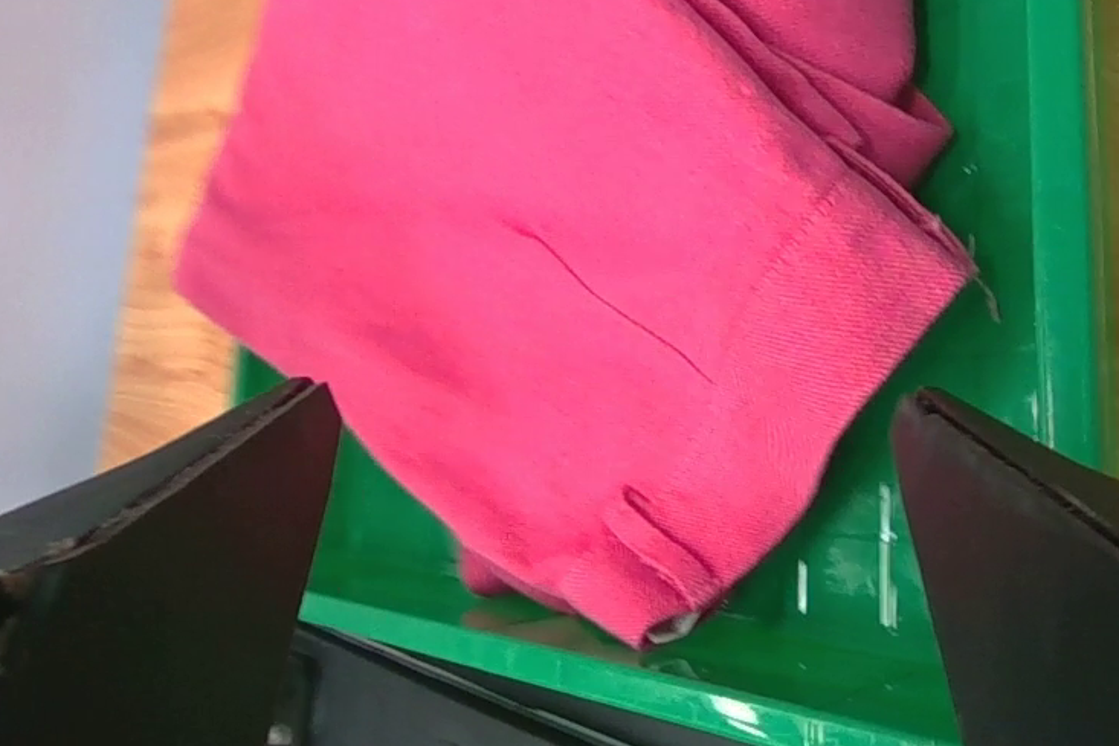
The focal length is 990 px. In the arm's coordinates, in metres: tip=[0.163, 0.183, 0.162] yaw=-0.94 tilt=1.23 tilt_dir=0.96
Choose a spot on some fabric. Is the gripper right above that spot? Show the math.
Fabric: pixel (559, 228)
Spot straight below the gripper: (1020, 460)
Offset right in the picture ≈ -0.120 m
Offset up in the picture ≈ 0.078 m
Picture right, in the arm's axes = (cos(yaw), sin(yaw)) = (cos(-0.94), sin(-0.94)) = (0.590, -0.808)
Picture up, in the arm's axes = (-sin(yaw), cos(yaw)) = (0.808, 0.590)
Move = offset right × picture right + offset up × picture up = -0.120 × (0.590, -0.808) + 0.078 × (0.808, 0.590) = (-0.008, 0.143) m
Goal = tip + move = (0.163, 0.183) + (-0.008, 0.143) = (0.155, 0.326) m
Length of the move = √((-0.008)² + 0.143²) = 0.143 m
Lined up (within 0.02 m)? 0.143 ≥ 0.02, so no
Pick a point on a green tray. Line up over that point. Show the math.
Green tray: pixel (803, 675)
Spot straight below the gripper: (1020, 460)
Offset right in the picture ≈ -0.048 m
Offset up in the picture ≈ -0.054 m
Picture right, in the arm's axes = (cos(yaw), sin(yaw)) = (cos(-0.94), sin(-0.94)) = (0.590, -0.808)
Picture up, in the arm's axes = (-sin(yaw), cos(yaw)) = (0.808, 0.590)
Move = offset right × picture right + offset up × picture up = -0.048 × (0.590, -0.808) + (-0.054) × (0.808, 0.590) = (-0.072, 0.007) m
Goal = tip + move = (0.163, 0.183) + (-0.072, 0.007) = (0.091, 0.190) m
Length of the move = √((-0.072)² + 0.007²) = 0.072 m
Lined up before the move (within 0.02 m)? 0.072 ≥ 0.02, so no
